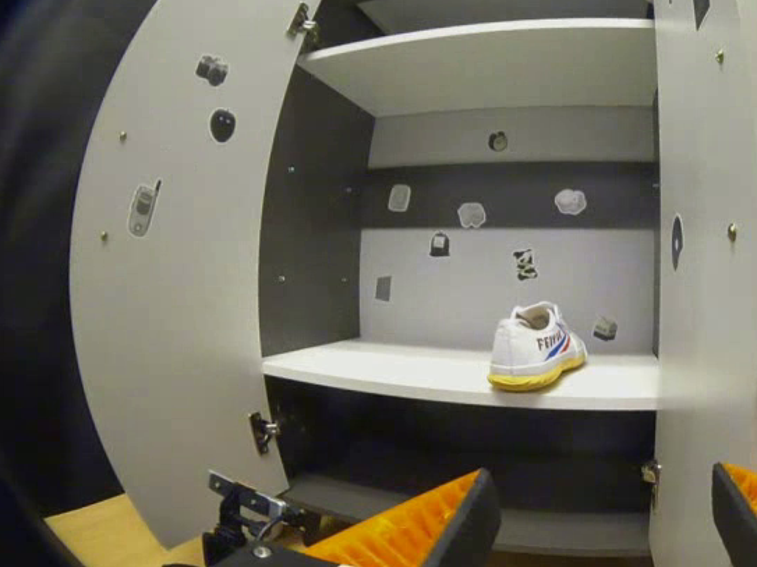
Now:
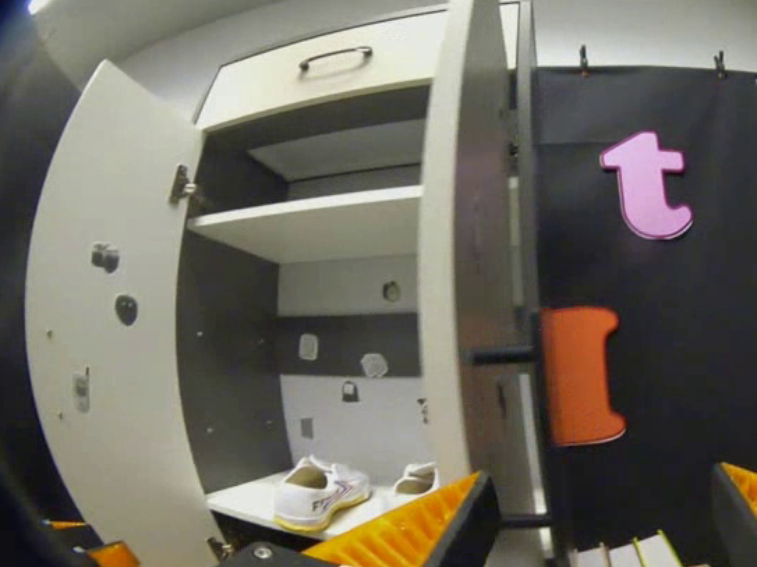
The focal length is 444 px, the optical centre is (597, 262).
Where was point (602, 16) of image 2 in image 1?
out of view
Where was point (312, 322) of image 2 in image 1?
[407, 173]
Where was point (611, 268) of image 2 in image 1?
hidden
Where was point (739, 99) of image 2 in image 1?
out of view
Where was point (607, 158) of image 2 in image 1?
hidden
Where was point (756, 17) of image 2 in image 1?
out of view
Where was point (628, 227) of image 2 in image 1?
hidden
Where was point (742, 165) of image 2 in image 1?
out of view
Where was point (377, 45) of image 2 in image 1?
out of view
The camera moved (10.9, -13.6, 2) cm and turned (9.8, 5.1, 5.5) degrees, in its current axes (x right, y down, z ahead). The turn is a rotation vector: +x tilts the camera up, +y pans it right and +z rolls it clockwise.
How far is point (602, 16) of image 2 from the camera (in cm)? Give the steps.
In image 1: out of view, so can't triangulate
Depth by eye ≈ 167.1 cm
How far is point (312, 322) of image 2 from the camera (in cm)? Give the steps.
In image 1: (407, 173)
Lens distortion: too large to triangulate
Depth by eye ≈ 67.3 cm
